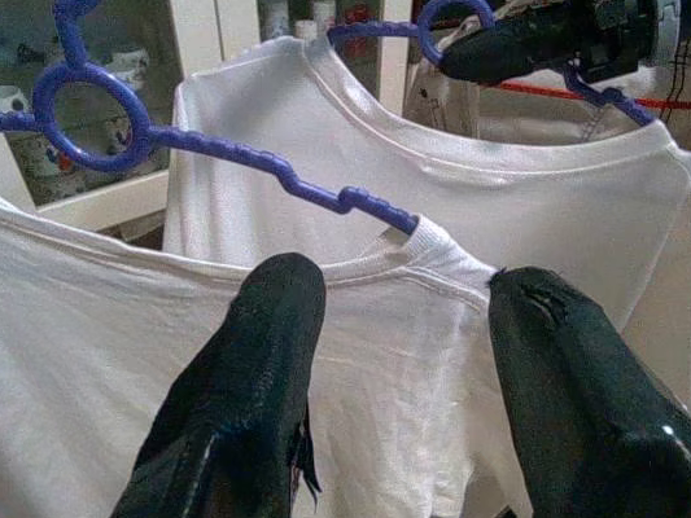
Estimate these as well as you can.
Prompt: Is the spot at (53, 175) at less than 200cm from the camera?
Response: Yes

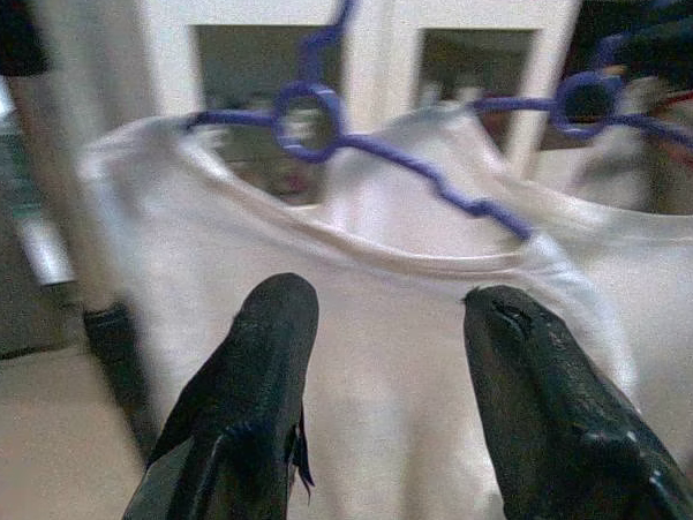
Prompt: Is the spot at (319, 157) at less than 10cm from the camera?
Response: No

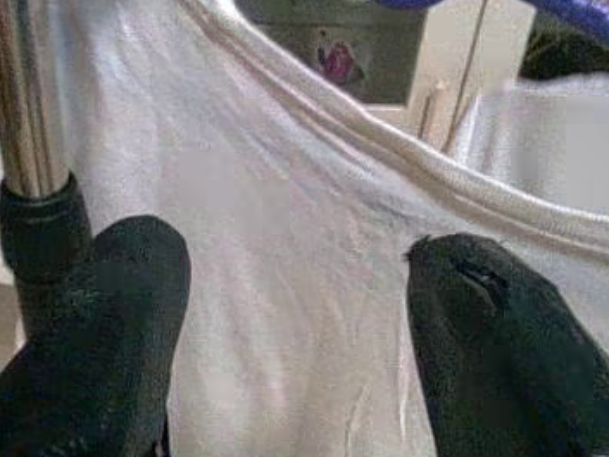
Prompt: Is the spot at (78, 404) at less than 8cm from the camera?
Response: Yes

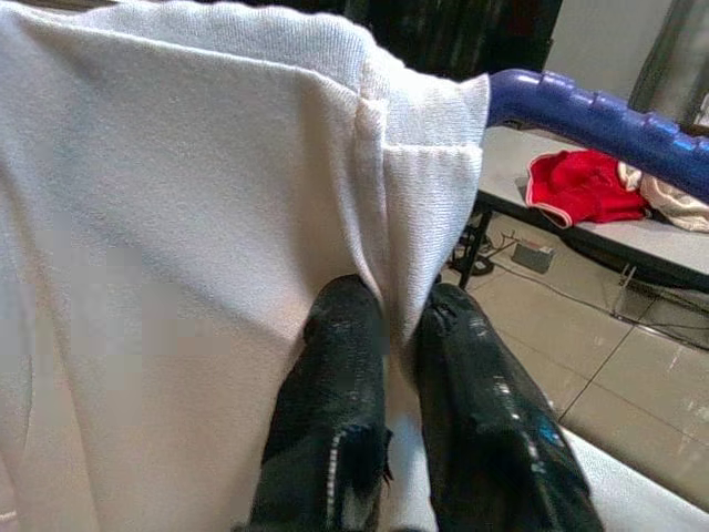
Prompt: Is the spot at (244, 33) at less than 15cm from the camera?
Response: Yes

